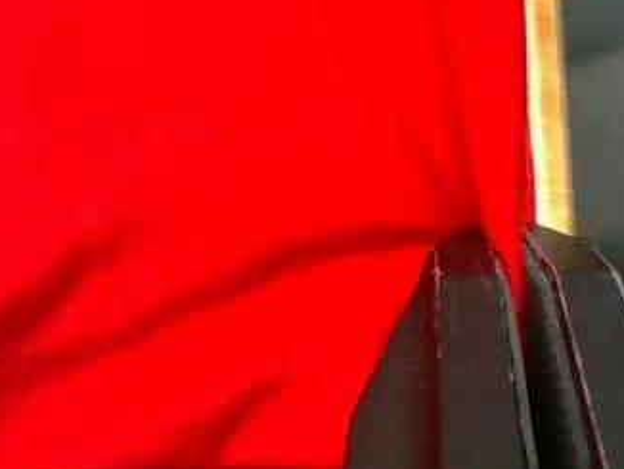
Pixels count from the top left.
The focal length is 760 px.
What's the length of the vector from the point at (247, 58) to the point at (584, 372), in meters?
Estimated: 0.07 meters.
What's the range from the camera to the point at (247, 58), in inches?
4 inches, roughly.
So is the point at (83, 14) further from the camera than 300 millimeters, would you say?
no
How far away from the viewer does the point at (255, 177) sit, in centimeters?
Its depth is about 10 centimeters.
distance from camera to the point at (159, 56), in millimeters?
Maybe 108 millimeters.
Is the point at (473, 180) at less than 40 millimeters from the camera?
no
